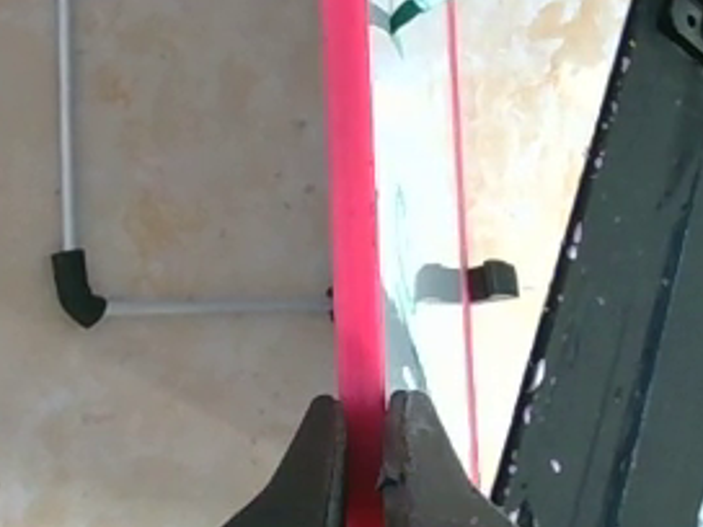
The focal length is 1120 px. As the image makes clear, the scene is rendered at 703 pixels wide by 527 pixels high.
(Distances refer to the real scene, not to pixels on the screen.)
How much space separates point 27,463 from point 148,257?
0.257ft

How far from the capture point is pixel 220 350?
0.39 meters

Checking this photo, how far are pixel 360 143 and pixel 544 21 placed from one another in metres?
0.37

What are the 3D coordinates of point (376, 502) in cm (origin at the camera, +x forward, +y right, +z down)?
(10.2, 0.2, 2.2)

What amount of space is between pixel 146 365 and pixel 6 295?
52 millimetres

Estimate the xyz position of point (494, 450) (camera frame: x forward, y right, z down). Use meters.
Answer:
(0.459, 0.059, 0.077)

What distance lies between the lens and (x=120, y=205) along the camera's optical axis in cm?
37.6

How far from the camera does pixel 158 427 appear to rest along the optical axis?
1.230 feet

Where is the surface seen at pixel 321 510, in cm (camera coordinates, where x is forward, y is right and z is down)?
(10.0, -0.3, 2.2)

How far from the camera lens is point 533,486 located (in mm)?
468

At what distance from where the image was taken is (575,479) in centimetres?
48.0

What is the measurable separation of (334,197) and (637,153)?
39.7 centimetres

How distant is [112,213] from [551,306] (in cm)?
20.4

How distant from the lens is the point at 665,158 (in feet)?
1.75

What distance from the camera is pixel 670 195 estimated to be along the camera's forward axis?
0.53 metres

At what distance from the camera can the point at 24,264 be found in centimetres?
35.5

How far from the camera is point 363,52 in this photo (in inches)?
5.92
